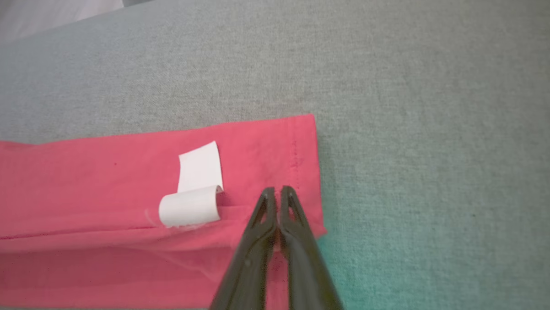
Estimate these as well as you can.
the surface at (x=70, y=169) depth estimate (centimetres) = 16.2
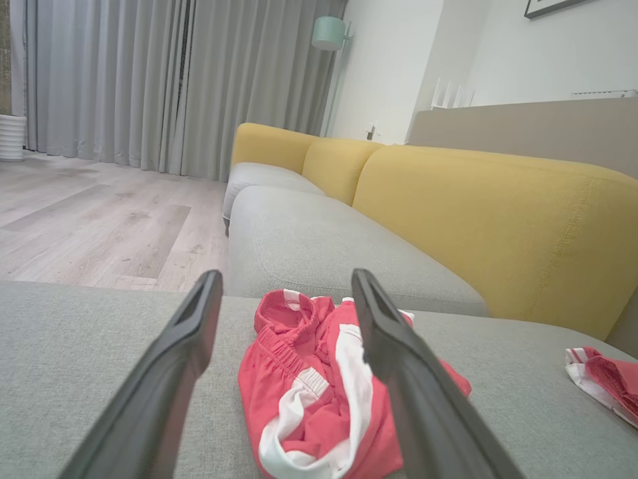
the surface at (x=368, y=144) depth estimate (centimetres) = 184.5
